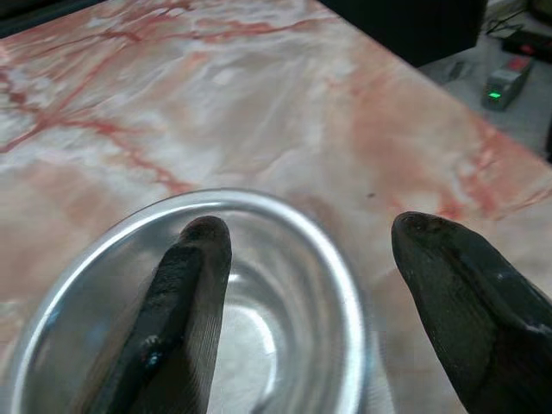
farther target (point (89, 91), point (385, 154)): Point (89, 91).
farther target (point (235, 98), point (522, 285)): Point (235, 98).
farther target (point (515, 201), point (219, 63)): Point (219, 63).
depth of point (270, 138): 23.5cm.
